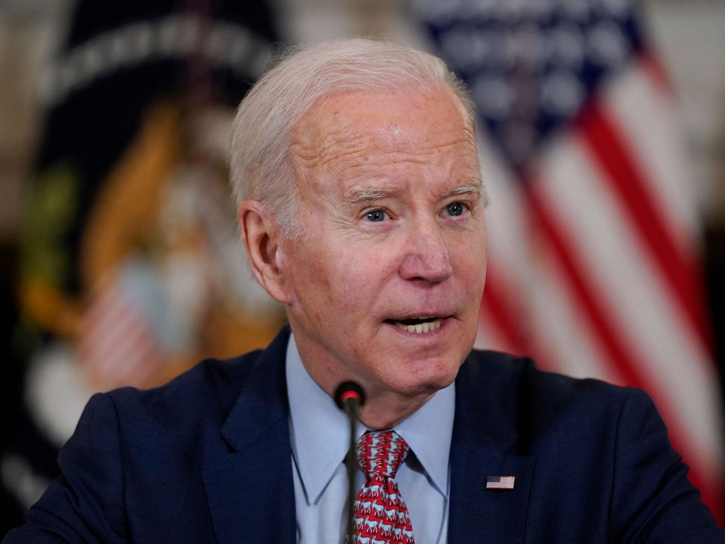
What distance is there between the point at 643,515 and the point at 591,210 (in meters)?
3.58

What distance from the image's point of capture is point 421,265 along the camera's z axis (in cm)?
317

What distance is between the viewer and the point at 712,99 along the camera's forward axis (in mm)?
7557

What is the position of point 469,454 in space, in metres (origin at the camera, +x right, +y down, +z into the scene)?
(0.22, 0.37, 3.51)

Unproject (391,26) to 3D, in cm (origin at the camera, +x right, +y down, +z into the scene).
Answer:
(13, -108, 757)

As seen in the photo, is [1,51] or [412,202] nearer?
[412,202]

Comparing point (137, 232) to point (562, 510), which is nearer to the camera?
point (562, 510)

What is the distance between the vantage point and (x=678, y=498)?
131 inches

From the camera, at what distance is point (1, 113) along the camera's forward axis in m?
7.52

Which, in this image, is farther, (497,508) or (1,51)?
(1,51)

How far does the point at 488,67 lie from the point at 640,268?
1.03 meters

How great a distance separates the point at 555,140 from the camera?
685 centimetres

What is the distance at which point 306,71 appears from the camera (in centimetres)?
348

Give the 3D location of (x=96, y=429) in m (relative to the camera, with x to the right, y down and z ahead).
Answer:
(-0.56, 0.33, 3.60)

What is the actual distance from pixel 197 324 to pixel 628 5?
2101 mm

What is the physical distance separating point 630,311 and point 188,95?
192cm

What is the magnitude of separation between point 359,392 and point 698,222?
15.4 feet

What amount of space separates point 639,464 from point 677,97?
14.0 feet

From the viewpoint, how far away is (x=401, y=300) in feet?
10.5

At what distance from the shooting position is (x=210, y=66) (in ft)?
22.1

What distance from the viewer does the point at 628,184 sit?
22.2 ft
